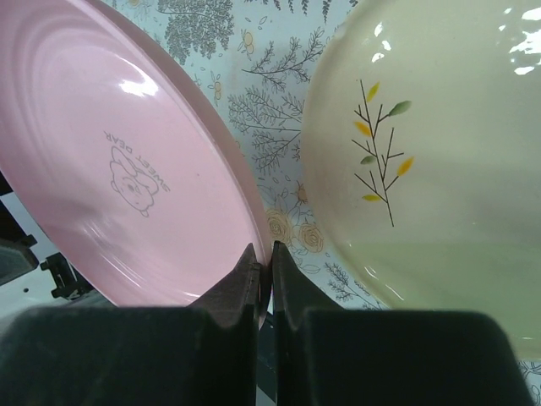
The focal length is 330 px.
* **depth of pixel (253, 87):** 0.281 meters
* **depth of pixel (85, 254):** 0.232 meters
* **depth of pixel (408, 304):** 0.216 meters
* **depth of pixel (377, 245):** 0.224 meters
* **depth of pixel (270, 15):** 0.245 meters
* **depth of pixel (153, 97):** 0.135 meters
